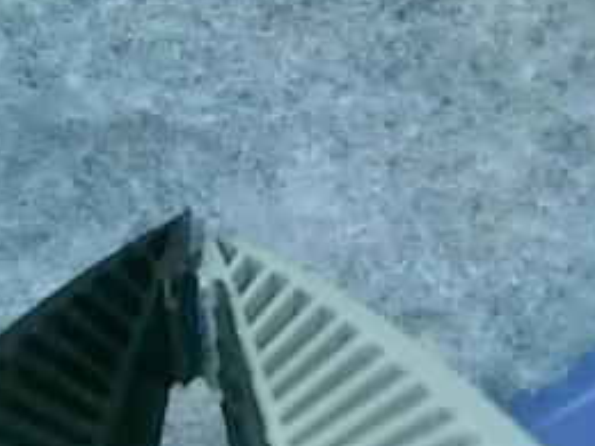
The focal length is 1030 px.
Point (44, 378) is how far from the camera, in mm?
98 mm
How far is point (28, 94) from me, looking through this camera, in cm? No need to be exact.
14 cm
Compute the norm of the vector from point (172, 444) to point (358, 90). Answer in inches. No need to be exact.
2 in
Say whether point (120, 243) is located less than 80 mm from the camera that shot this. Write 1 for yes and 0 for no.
0
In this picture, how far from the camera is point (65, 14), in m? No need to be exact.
0.13 m
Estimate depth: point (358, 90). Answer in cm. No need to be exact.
14 cm
